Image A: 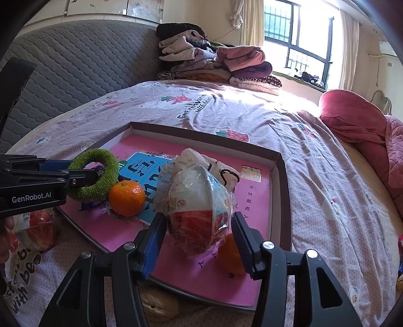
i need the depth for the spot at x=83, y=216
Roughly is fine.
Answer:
14 centimeters
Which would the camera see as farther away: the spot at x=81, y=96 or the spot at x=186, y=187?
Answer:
The spot at x=81, y=96
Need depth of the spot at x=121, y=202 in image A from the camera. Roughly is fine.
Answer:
14 centimeters
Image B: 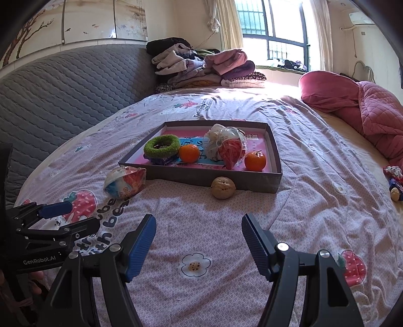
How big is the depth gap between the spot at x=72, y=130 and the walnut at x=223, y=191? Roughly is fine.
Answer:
36 centimeters
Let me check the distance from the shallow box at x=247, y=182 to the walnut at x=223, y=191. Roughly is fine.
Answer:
4 centimeters
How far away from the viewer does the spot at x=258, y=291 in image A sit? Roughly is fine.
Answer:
10 centimeters
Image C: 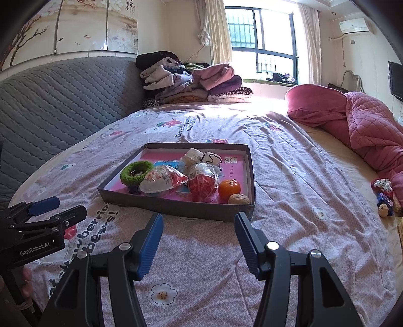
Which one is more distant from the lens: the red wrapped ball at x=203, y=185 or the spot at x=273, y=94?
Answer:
The spot at x=273, y=94
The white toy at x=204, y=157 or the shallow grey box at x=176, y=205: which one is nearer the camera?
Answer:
The shallow grey box
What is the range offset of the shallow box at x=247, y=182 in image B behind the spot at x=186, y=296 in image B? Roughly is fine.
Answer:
10 centimeters
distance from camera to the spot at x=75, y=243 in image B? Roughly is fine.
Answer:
16 centimeters
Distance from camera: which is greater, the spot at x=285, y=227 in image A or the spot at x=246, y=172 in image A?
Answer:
The spot at x=246, y=172 in image A
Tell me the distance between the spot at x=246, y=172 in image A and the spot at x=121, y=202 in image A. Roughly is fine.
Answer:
17 centimeters
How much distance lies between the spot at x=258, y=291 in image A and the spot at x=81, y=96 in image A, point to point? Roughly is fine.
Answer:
95 centimeters
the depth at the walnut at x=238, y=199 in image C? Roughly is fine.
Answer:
22 centimeters
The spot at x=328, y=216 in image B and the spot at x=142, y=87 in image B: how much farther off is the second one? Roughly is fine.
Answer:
91 centimeters
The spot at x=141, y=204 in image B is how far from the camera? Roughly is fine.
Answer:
22 centimeters
